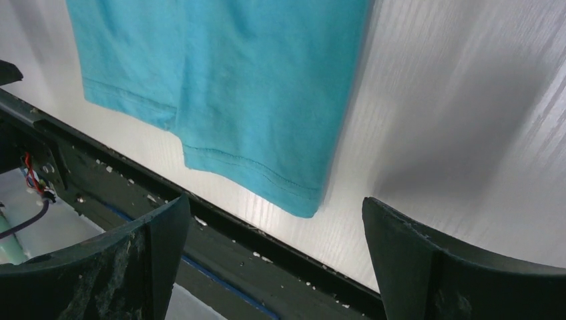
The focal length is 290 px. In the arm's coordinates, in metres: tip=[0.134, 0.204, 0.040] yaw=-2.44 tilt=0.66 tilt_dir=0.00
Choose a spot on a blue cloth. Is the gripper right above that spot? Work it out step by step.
Blue cloth: pixel (227, 70)
Where the gripper would land: (295, 182)
Offset right in the image ≈ -0.045 m
Offset up in the image ≈ 0.059 m
Image right, in the arm's axes = (cos(yaw), sin(yaw)) = (cos(-2.44), sin(-2.44)) = (-0.764, -0.645)
Image up, in the arm's axes = (-sin(yaw), cos(yaw)) = (0.645, -0.764)
Move = offset right × image right + offset up × image up = -0.045 × (-0.764, -0.645) + 0.059 × (0.645, -0.764) = (0.072, -0.016) m
Target = tip + move = (0.134, 0.204) + (0.072, -0.016) = (0.206, 0.188) m
Distance to move = √(0.072² + (-0.016)²) = 0.074 m
Lined up (within 0.02 m)? 0.074 ≥ 0.02, so no
